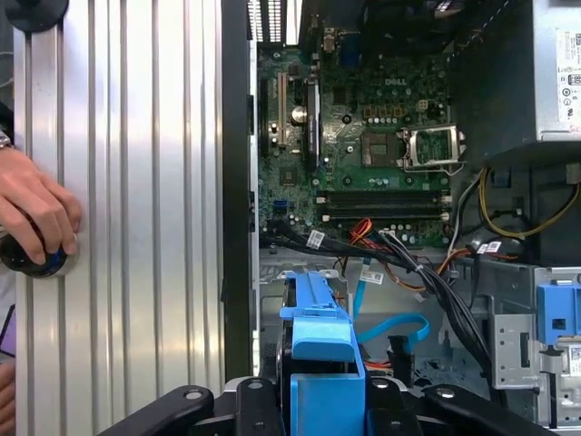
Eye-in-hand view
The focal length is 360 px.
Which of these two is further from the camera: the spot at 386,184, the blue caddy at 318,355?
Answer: The spot at 386,184, it's more distant.
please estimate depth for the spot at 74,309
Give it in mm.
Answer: It's roughly 445 mm from the lens.
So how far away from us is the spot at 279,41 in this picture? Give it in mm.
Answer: Depth: 425 mm.
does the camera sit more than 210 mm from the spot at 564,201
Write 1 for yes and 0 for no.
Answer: 1
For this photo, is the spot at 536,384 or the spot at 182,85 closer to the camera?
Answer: The spot at 536,384 is closer.
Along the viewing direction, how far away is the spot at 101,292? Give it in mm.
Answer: 446 mm, roughly.
